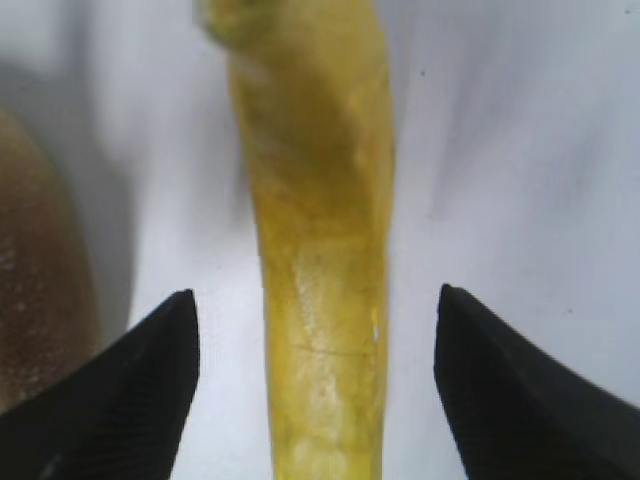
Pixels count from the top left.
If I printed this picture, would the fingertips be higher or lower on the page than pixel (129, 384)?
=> Higher.
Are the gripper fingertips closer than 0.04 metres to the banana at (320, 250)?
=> Yep.
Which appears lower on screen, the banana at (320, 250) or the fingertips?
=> The fingertips.
